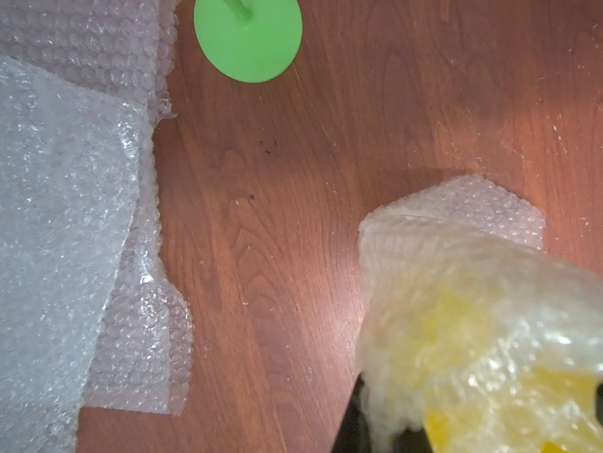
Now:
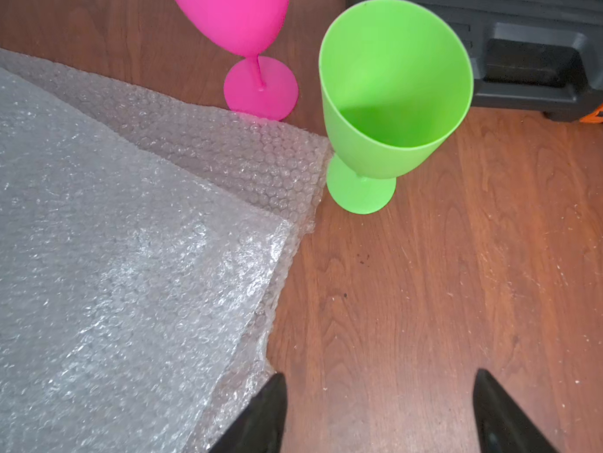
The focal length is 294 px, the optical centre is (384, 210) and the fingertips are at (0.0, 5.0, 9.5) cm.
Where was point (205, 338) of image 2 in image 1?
[80, 263]
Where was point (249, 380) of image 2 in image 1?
[140, 304]
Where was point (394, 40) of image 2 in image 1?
out of view
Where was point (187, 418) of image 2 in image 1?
[83, 346]
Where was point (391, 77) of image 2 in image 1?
out of view
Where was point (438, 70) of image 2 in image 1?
out of view
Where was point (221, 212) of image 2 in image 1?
[45, 102]
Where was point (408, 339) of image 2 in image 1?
[340, 242]
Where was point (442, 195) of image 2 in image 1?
[376, 36]
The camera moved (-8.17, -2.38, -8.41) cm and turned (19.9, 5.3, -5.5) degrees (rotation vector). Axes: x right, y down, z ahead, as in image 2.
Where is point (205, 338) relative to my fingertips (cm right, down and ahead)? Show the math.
Match in image 1: (80, 263)
Lens distortion: small
Corrected for the turn = (80, 263) rotated by (-19.9, -5.3, 5.5) degrees = (-38, 354)
Disparity in x = -38 - 205 = -243 px
Pixels from centre = -38 - 384 = -422 px
Depth = (focal length × move right - pixels from centre × move ahead) / disparity = (294 × (-8.17) - (-422) × (-8.41)) / (-243) = (-2401.98 - 3549.02) / (-243) = -5951 / (-243) = 24.5 cm
Right of the camera ≈ -14.9 cm
Down from the camera ≈ 9.9 cm
From the fingertips = (right, down, depth) - fingertips = (-14.9, 9.9, 24.5) - (0.0, 5.0, 9.5) = (-14.9, 4.9, 15.0) cm
Is that point where the fingertips would close? no
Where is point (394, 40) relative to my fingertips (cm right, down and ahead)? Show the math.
Match in image 1: out of view, so can't triangulate
Estimated depth ≈ 18.4 cm
Right of the camera ≈ 0.6 cm
Down from the camera ≈ -10.0 cm
From the fingertips = (right, down, depth) - fingertips = (0.6, -10.0, 18.4) - (0.0, 5.0, 9.5) = (0.6, -15.0, 8.9) cm
Is that point where the fingertips would close? no
